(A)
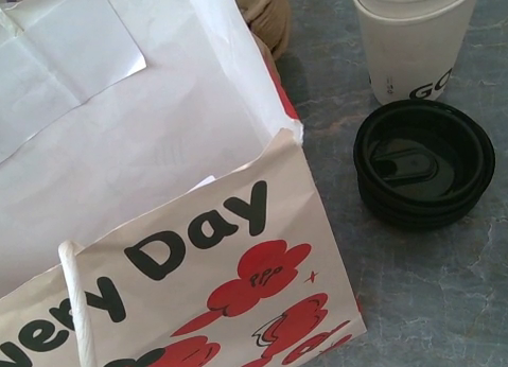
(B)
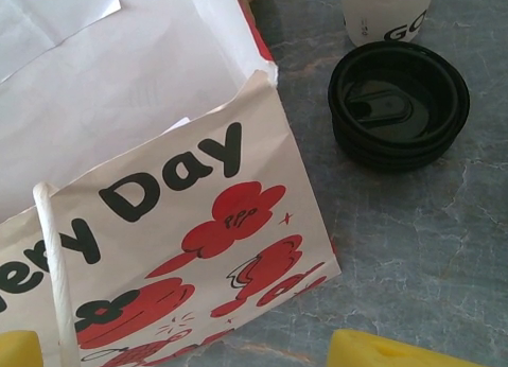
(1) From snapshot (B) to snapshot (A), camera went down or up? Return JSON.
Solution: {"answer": "up"}
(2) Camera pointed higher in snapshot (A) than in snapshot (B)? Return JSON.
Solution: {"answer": "yes"}
